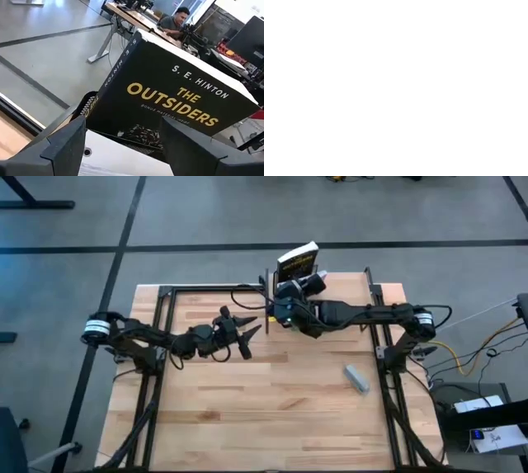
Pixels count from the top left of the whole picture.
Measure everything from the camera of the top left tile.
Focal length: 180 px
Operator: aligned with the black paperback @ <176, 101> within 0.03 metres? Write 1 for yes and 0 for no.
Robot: 0
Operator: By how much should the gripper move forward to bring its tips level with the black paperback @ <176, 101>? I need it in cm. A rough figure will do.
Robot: Still 6 centimetres.
